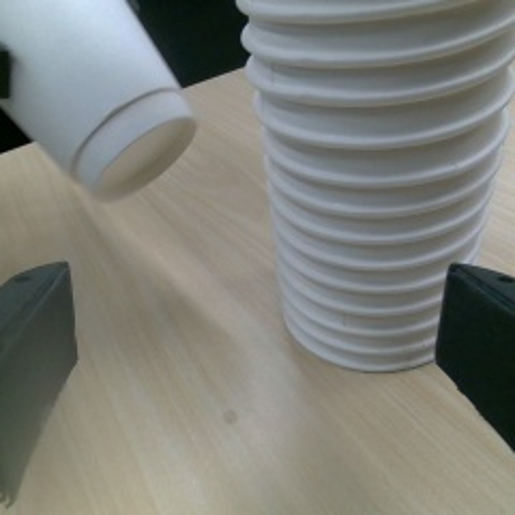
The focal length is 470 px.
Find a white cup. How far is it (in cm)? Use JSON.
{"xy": [95, 101], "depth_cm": 18.6}
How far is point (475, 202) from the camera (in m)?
0.161
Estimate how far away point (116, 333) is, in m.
0.251
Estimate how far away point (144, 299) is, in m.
0.269
